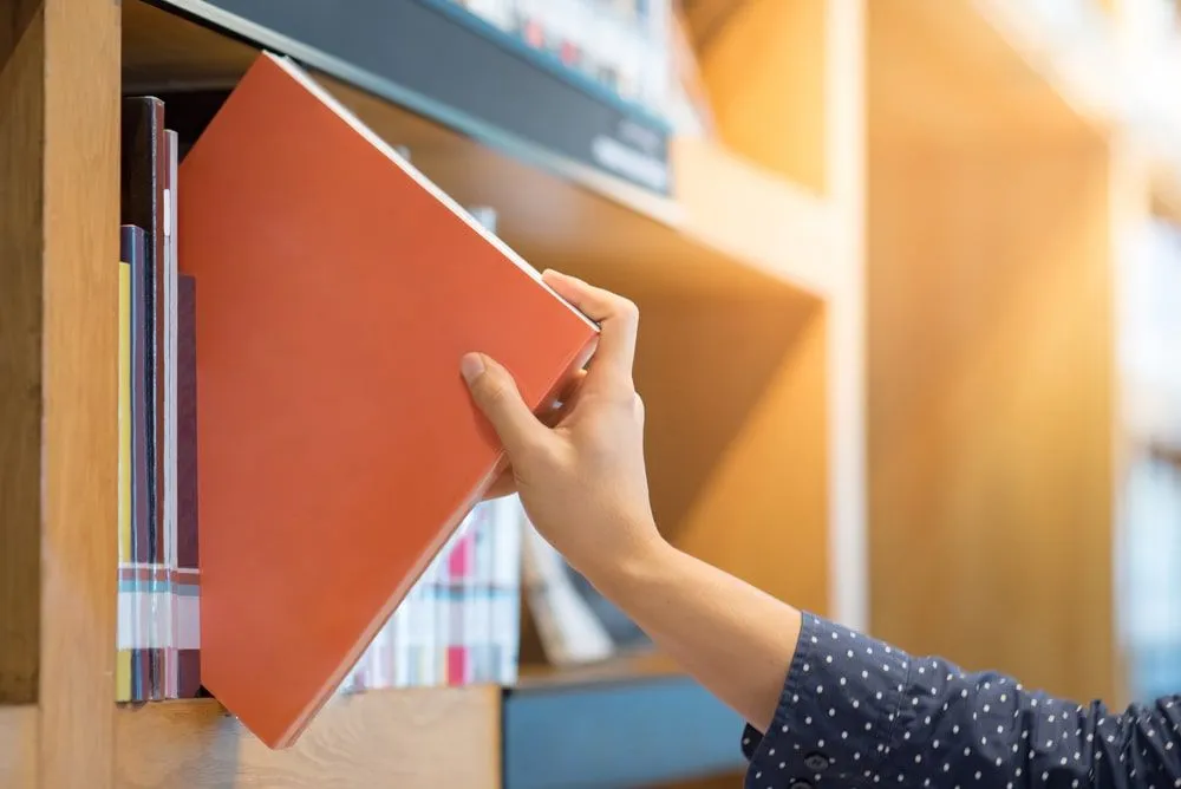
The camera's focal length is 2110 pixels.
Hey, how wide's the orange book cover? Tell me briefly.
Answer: Probably around 18.0 centimetres.
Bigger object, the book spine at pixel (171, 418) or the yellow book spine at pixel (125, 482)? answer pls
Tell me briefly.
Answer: Larger one: the book spine.
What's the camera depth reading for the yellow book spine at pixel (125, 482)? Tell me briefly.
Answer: Depth: 102.5 centimetres.
